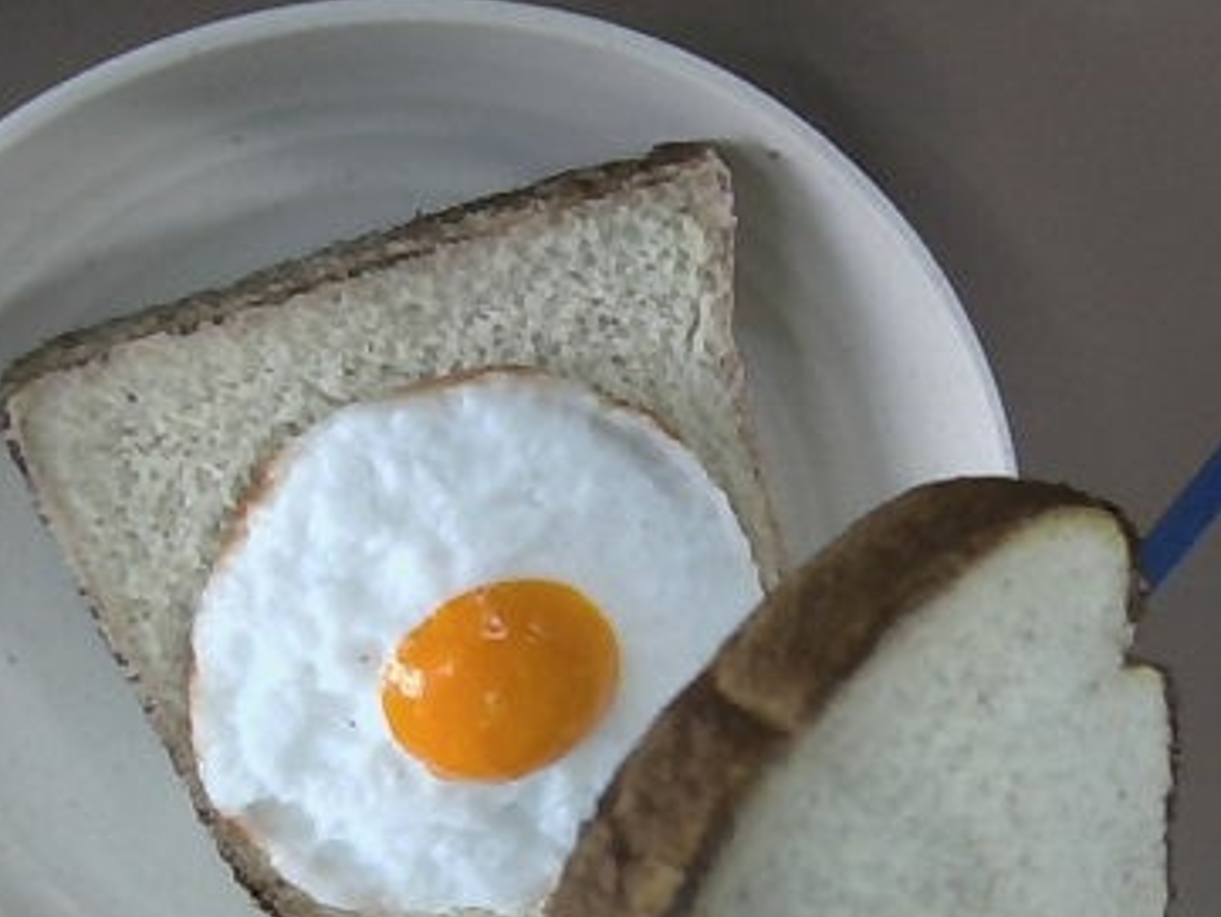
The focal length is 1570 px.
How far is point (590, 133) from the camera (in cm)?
22.6
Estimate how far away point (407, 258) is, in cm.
21.5
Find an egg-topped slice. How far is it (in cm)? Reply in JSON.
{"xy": [478, 573], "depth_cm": 22.7}
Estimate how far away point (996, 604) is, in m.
0.16
